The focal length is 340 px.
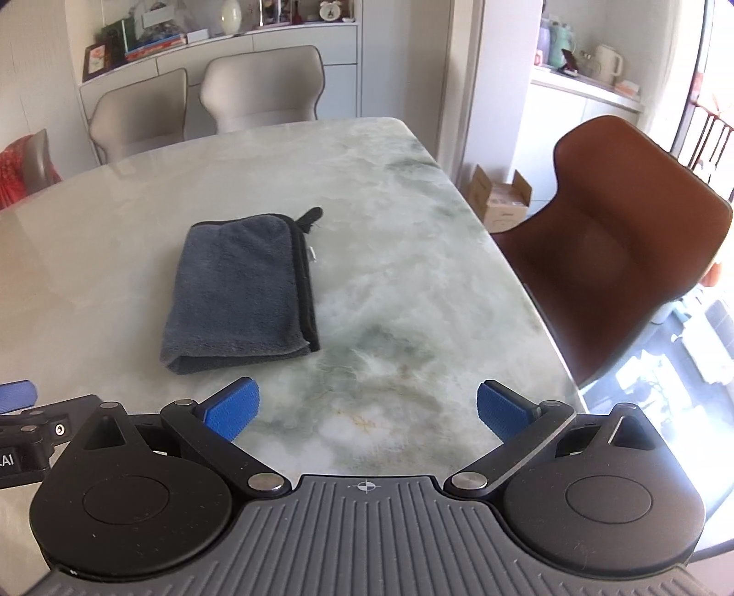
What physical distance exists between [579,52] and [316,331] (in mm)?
2039

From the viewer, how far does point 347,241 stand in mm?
390

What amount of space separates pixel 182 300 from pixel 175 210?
23.9cm

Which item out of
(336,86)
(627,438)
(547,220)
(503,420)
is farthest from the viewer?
(336,86)

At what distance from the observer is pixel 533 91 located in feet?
3.87

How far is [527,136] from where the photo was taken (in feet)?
4.44

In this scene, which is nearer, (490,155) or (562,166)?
(562,166)

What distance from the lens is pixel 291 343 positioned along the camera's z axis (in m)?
0.27

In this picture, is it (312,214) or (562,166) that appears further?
(562,166)

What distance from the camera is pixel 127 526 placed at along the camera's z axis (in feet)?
0.12

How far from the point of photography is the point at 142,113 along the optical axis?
0.93m

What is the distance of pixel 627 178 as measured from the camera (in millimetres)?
511

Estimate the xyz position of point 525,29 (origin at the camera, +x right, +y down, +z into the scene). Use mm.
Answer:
(583, -1029, 877)

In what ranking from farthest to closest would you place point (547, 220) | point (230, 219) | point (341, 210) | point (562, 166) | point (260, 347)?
point (547, 220)
point (562, 166)
point (341, 210)
point (230, 219)
point (260, 347)

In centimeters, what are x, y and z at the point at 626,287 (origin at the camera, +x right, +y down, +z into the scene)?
(51.7, -3.2, 55.2)

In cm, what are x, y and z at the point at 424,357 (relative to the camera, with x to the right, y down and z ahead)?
(4.6, 4.6, 29.0)

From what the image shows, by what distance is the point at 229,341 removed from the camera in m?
0.27

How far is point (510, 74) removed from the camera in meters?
1.02

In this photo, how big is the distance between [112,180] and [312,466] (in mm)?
706

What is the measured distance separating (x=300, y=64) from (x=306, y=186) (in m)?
0.86

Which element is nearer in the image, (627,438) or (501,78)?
(627,438)

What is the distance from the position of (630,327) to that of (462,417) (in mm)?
526

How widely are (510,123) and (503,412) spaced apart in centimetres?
142.3
